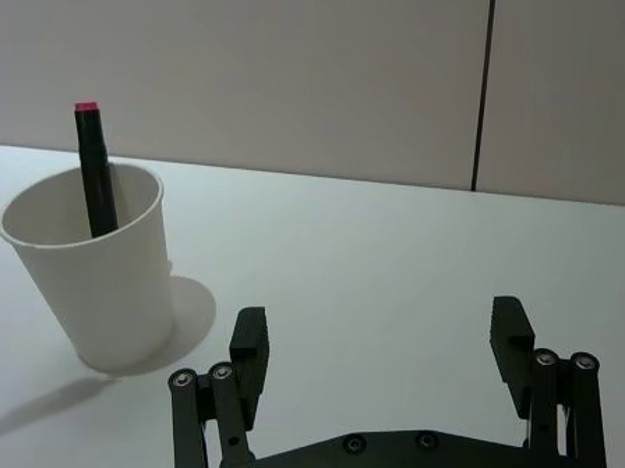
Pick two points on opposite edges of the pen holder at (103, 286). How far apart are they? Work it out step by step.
True size ≈ 12.8 cm
Edges: (59, 174), (166, 339)
Size in the image = √((166 − 59)² + (339 − 174)²) = 197 px
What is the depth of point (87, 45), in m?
0.54
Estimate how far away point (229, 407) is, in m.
0.14
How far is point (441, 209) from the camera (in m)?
0.51
